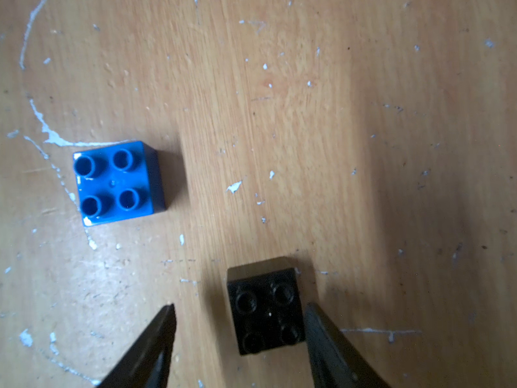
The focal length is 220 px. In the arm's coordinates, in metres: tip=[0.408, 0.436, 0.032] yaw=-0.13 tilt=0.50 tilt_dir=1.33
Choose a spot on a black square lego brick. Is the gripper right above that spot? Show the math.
Black square lego brick: pixel (266, 312)
Going straight down, the gripper lands at: (235, 315)
Offset right in the picture ~ 0.013 m
Offset up in the picture ~ 0.001 m
Picture right, in the arm's axes = (cos(yaw), sin(yaw)) = (cos(-0.13), sin(-0.13)) = (0.992, -0.130)
Picture up, in the arm's axes = (-sin(yaw), cos(yaw)) = (0.130, 0.992)
Move = offset right * picture right + offset up * picture up = 0.013 * (0.992, -0.130) + 0.001 * (0.130, 0.992) = (0.013, -0.001) m
New position = tip + move = (0.408, 0.436) + (0.013, -0.001) = (0.421, 0.435) m
Distance to move = sqrt(0.013**2 + (-0.001)**2) = 0.013 m
Lined up (within 0.02 m)? 0.013 < 0.02, so yes
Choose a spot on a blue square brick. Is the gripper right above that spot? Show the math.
Blue square brick: pixel (118, 183)
Going straight down, the gripper lands at: (235, 315)
Offset right in the picture ~ -0.052 m
Offset up in the picture ~ 0.054 m
Picture right, in the arm's axes = (cos(yaw), sin(yaw)) = (cos(-0.13), sin(-0.13)) = (0.992, -0.130)
Picture up, in the arm's axes = (-sin(yaw), cos(yaw)) = (0.130, 0.992)
Move = offset right * picture right + offset up * picture up = -0.052 * (0.992, -0.130) + 0.054 * (0.130, 0.992) = (-0.045, 0.060) m
New position = tip + move = (0.408, 0.436) + (-0.045, 0.060) = (0.363, 0.496) m
Distance to move = sqrt((-0.045)**2 + 0.060**2) = 0.075 m
Lined up (within 0.02 m)? 0.075 >= 0.02, so no
